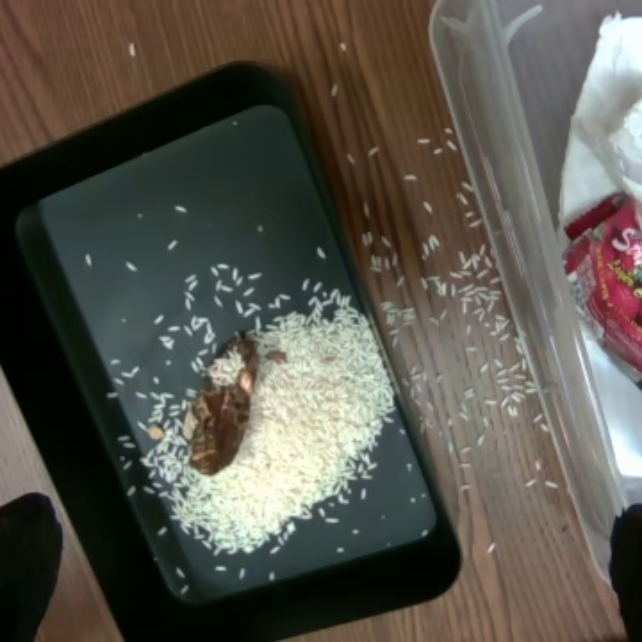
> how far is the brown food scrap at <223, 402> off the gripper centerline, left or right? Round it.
Left 6cm
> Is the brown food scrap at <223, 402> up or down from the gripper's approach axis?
Down
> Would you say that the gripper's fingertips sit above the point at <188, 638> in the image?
Yes
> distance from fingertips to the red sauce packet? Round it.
22cm
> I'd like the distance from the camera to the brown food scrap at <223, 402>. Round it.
30cm
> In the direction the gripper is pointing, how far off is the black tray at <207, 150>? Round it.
23cm
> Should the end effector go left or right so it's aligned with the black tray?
Left
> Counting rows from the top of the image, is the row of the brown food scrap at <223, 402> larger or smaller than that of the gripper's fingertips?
Smaller
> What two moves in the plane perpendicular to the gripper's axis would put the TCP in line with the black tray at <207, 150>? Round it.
Left 7cm / up 2cm
